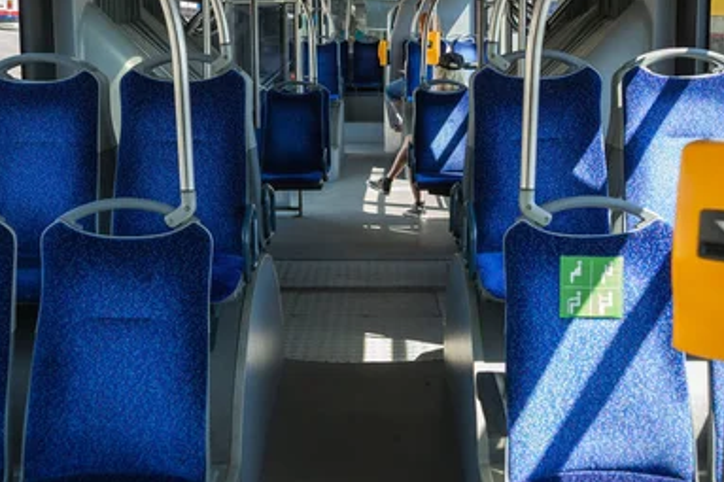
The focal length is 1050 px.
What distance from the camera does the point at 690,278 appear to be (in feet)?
3.88

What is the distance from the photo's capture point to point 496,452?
2729 millimetres

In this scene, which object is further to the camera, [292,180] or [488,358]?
[292,180]

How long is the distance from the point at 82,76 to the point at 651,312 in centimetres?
229

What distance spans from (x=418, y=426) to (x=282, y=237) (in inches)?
135

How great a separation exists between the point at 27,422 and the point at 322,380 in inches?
74.4

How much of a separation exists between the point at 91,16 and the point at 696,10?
2846 millimetres

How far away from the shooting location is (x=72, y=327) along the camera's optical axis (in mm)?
2460

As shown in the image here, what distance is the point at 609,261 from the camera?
238 cm

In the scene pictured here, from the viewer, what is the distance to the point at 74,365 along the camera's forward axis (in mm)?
2458

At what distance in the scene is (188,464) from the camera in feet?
8.01

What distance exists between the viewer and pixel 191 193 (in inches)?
103

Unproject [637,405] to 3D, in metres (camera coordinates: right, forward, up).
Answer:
(0.62, 2.41, -0.37)

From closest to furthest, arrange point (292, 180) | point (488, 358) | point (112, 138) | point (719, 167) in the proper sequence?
point (719, 167)
point (488, 358)
point (112, 138)
point (292, 180)

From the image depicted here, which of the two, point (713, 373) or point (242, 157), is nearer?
point (713, 373)

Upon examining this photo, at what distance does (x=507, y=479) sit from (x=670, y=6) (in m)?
3.34

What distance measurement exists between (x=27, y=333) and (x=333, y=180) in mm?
6520

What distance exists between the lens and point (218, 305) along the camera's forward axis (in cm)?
338

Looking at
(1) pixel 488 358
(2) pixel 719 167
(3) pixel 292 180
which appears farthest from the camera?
(3) pixel 292 180

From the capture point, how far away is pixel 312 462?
11.3 ft

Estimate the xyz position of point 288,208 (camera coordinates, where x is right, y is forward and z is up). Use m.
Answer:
(-0.56, 7.93, 0.24)

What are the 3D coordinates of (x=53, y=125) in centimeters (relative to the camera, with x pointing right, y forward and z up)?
(-112, 373, 42)

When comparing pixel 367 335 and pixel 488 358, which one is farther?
pixel 367 335
